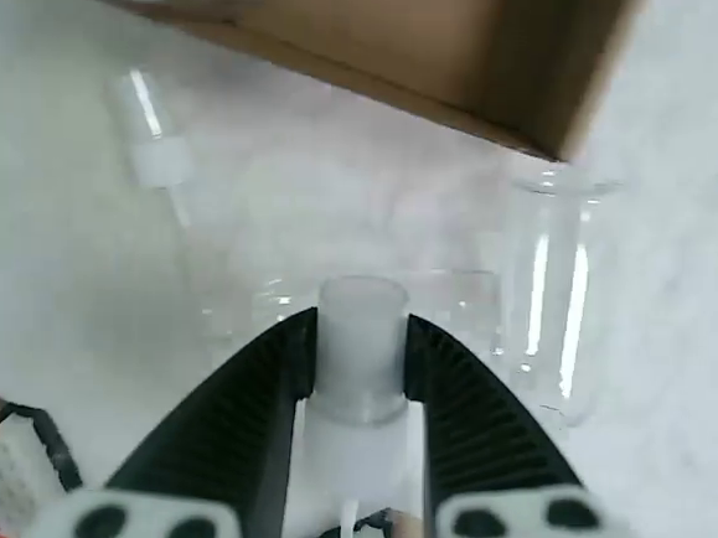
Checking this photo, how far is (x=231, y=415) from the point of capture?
0.324 feet

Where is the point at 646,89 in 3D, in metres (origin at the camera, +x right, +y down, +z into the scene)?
(0.103, -0.064, 0.198)

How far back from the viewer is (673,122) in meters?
0.201

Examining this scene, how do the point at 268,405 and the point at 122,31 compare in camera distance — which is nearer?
the point at 268,405

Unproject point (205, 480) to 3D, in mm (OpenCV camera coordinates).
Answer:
(-23, 32, 85)

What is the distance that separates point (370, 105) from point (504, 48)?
5.1 centimetres

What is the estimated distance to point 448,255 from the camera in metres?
0.222

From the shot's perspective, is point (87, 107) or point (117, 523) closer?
point (117, 523)

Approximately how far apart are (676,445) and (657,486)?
0.075 feet

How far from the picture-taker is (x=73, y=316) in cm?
24.1

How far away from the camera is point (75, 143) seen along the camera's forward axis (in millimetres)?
216

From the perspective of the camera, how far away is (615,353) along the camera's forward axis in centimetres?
23.2

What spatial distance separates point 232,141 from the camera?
0.212 m

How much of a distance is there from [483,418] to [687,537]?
233 mm

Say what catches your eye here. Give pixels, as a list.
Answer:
- clear bottle (556, 296)

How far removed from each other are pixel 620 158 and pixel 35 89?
217 millimetres

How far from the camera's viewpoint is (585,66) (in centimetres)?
16.2

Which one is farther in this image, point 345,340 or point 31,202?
point 31,202
